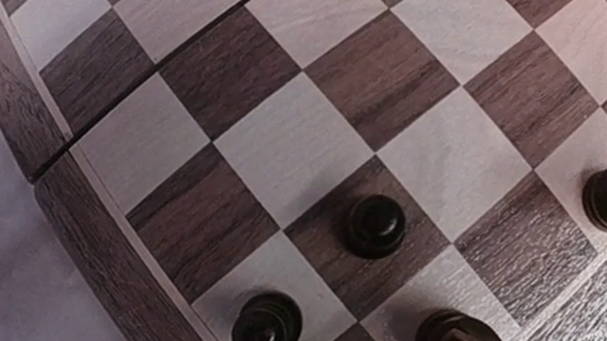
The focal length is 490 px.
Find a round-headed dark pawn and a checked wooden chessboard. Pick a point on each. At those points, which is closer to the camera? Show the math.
Round-headed dark pawn: pixel (376, 220), depth: about 9.7 cm
Checked wooden chessboard: pixel (469, 52), depth: about 12.9 cm
Compare the depths: 9.7 < 12.9
Closer: round-headed dark pawn
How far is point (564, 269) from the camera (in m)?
0.124
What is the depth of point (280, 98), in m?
0.126
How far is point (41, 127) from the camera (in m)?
0.124
